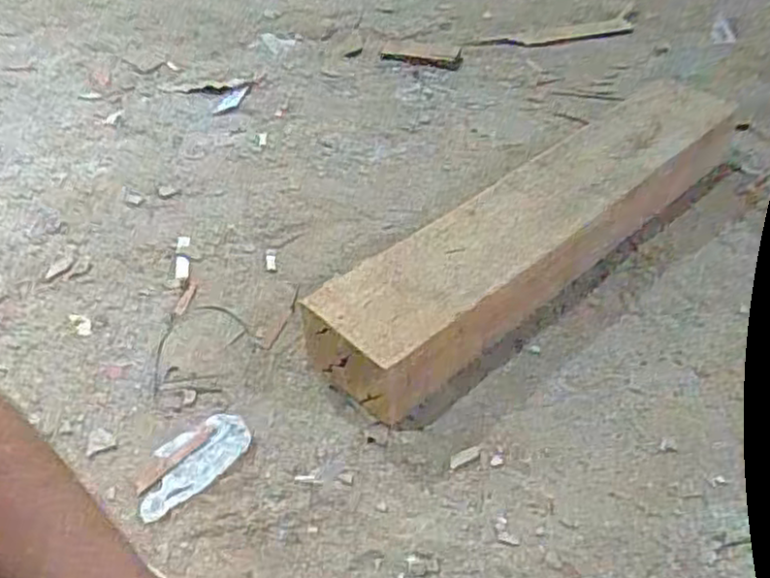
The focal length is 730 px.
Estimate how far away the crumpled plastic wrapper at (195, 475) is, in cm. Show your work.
Edge pixels: (138, 509), (252, 434)
Physical size ≈ 10.7 cm
Size in the image = √((252 − 138)² + (509 − 434)²) = 136 px
Distance from the camera = focal length × physical size ÷ size in the image = 730 × 10.7 ÷ 136 = 57.4 cm
